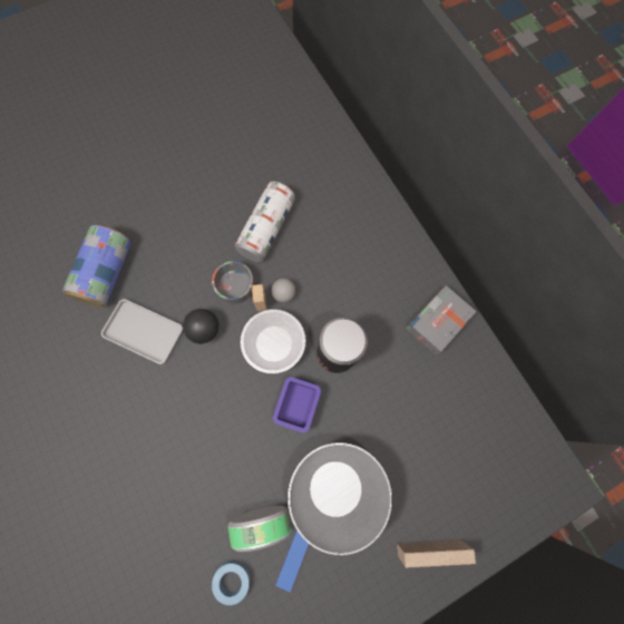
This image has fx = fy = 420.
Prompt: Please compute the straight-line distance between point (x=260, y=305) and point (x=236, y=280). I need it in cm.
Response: 8

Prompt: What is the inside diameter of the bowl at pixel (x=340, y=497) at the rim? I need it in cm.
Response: 14

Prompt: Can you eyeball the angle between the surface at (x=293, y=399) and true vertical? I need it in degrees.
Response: 90

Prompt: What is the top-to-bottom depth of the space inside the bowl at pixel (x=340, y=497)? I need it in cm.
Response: 7

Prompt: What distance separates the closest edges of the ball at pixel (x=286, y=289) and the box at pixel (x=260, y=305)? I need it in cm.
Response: 1

